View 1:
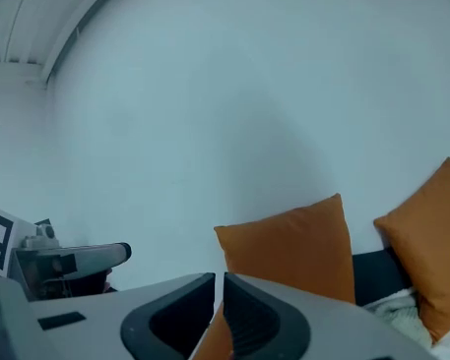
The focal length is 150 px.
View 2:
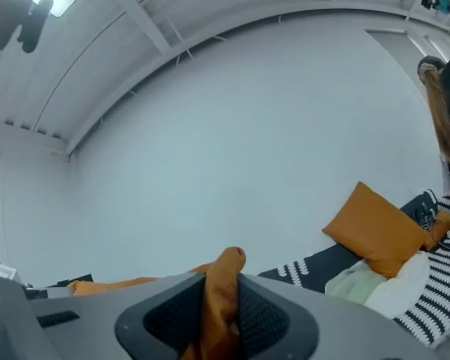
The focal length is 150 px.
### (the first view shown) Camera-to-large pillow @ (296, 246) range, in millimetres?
341 mm

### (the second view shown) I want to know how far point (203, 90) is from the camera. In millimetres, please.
1211 mm

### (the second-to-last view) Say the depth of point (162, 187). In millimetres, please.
627 mm

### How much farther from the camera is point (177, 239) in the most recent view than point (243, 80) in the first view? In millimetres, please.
589 mm

